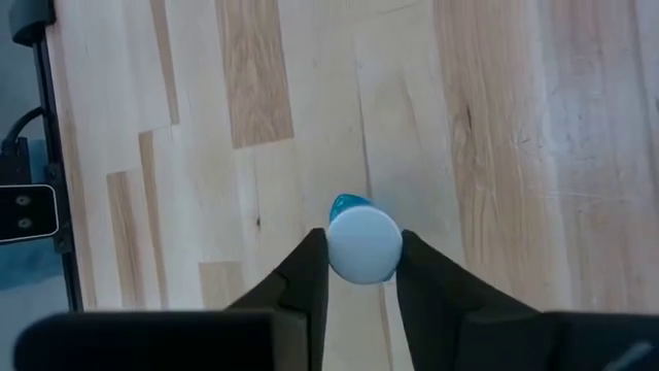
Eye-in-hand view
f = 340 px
(1) I'm about to grab the white cap. How wide is it (m)?
Solution: Around 0.021 metres.
